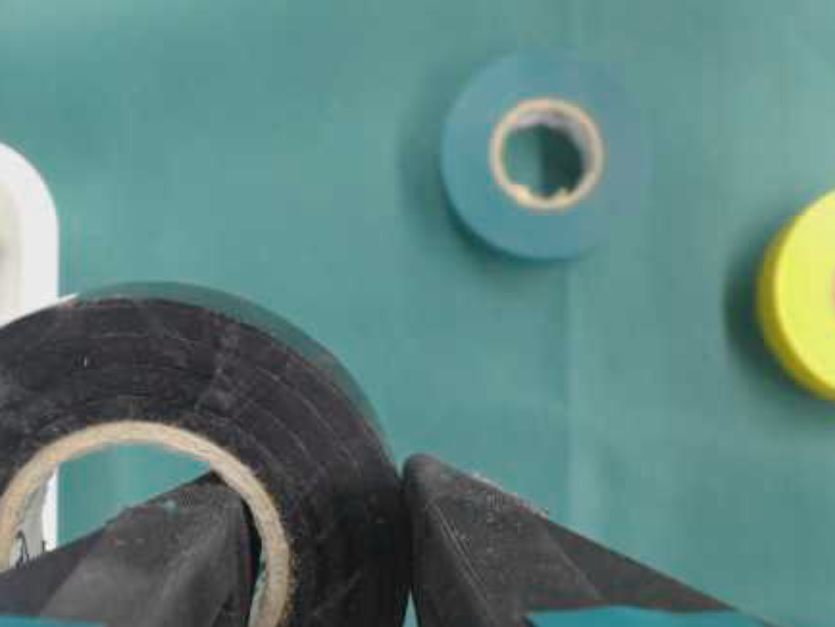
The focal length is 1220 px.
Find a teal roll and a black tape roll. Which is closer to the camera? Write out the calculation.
Teal roll: at (522, 91), depth ≈ 42.0 cm
Black tape roll: at (133, 364), depth ≈ 14.5 cm
Depths: 14.5 < 42.0
Closer: black tape roll
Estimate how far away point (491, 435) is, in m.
0.433
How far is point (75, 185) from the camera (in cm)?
43.6
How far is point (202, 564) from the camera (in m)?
0.125
